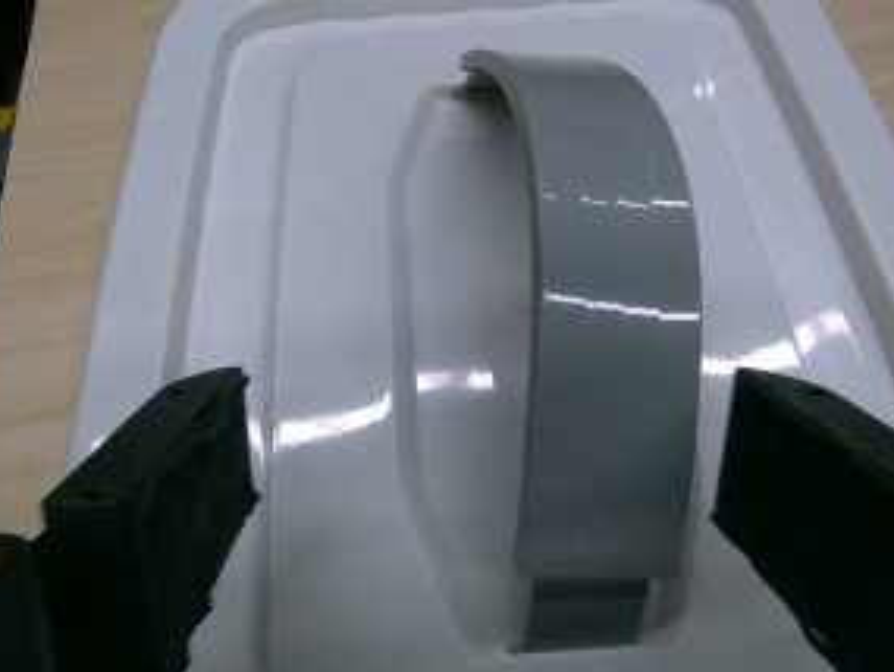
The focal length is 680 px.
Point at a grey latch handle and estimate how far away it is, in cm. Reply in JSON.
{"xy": [616, 274], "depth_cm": 9.4}
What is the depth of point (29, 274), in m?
0.152
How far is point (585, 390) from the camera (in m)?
0.092
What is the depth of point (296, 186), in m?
0.153
